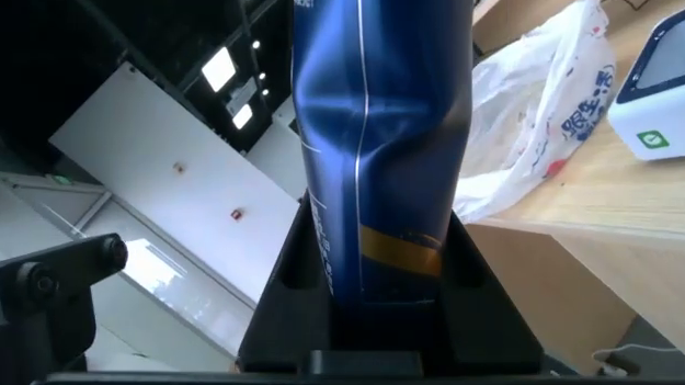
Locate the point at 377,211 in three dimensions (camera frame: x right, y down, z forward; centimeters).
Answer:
(0.6, 0.3, 6.4)

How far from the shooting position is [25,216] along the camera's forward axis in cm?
248.0

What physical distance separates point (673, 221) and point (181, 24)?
14.429 feet

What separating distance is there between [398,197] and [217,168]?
3918mm

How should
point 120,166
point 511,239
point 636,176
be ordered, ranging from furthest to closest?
point 120,166
point 511,239
point 636,176

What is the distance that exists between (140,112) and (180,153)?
0.57m

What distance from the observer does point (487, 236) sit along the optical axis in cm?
121.7

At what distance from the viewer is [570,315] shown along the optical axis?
1253 mm

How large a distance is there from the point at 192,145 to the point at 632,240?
3.92m

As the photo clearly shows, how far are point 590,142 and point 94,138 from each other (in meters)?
4.25

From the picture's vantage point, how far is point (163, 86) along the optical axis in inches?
160.25

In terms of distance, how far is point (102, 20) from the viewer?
306.0 cm

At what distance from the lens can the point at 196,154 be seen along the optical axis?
3730 mm

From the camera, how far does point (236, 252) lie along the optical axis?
371.4 centimetres

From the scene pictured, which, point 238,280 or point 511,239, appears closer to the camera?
point 511,239

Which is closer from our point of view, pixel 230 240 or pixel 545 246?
pixel 545 246

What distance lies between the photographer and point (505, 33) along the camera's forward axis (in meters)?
0.84

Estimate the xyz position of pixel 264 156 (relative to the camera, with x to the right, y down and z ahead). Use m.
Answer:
(-1.162, -0.537, 5.389)

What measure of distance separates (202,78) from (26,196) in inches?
90.50

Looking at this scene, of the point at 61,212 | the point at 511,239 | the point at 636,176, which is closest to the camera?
the point at 636,176

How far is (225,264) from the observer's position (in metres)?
3.69

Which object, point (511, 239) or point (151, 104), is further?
point (151, 104)

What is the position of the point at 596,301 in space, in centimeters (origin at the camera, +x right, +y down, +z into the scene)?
(90.0, 38.5, 126.1)
